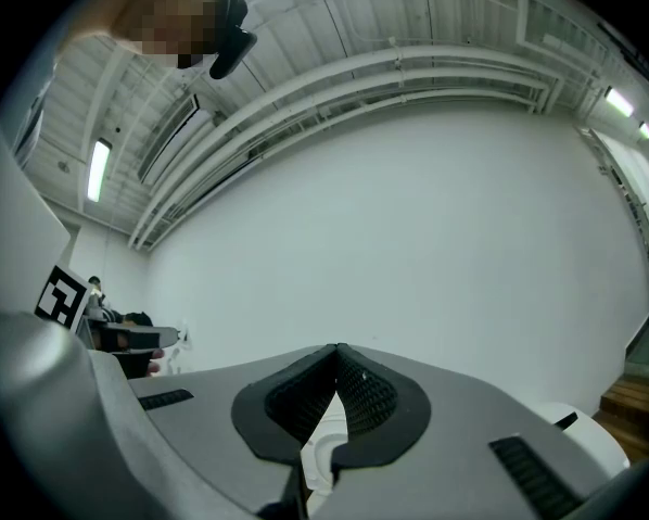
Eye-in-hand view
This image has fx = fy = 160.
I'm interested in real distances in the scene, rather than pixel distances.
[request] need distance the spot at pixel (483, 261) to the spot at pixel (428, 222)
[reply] approximately 32.2 cm
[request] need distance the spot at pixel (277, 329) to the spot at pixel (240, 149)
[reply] approximately 153.9 cm
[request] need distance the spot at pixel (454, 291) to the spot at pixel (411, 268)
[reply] approximately 21.3 cm
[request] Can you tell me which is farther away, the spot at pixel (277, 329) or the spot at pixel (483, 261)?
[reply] the spot at pixel (277, 329)
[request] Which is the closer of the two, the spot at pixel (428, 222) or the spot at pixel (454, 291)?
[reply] the spot at pixel (454, 291)
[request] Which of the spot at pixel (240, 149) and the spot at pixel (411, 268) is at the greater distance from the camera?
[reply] the spot at pixel (240, 149)
